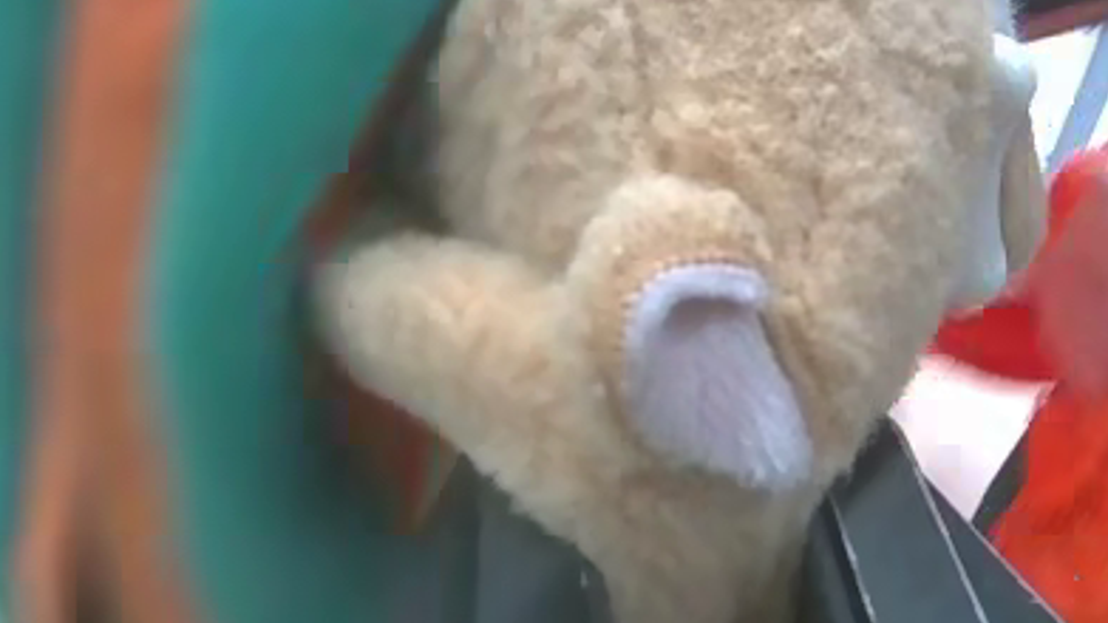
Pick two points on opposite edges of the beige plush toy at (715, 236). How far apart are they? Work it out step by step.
Actual size: about 3.7 cm
Opposite edges: (431, 80), (923, 350)
Size in the image = sqrt((923 - 431)^2 + (350 - 80)^2) = 561 px
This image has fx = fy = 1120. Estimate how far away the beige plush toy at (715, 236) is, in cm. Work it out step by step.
Distance from the camera = focal length * actual size / size in the image = 1120 * 3.7 / 561 = 7.4 cm
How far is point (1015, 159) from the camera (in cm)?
7.7
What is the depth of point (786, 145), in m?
0.069
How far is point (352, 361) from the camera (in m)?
0.077
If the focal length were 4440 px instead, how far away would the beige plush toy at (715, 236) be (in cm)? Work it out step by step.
Distance from the camera = focal length * actual size / size in the image = 4440 * 3.7 / 561 = 29.3 cm
